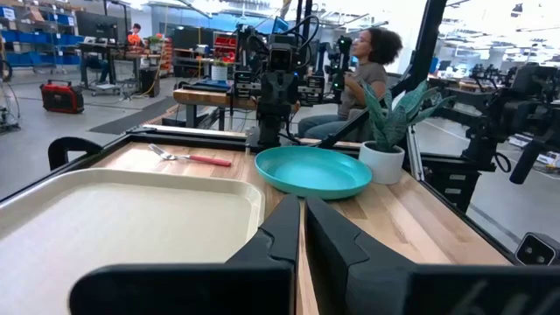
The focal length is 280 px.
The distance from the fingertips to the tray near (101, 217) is 41.1 cm.
